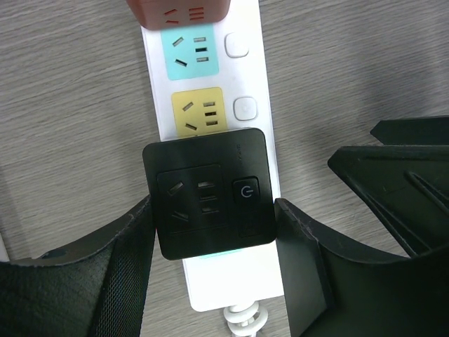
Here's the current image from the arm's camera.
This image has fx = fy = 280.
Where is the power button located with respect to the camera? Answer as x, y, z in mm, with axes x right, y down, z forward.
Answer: (11, 12, 134)
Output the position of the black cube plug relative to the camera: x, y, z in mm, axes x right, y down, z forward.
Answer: (-8, 7, 132)
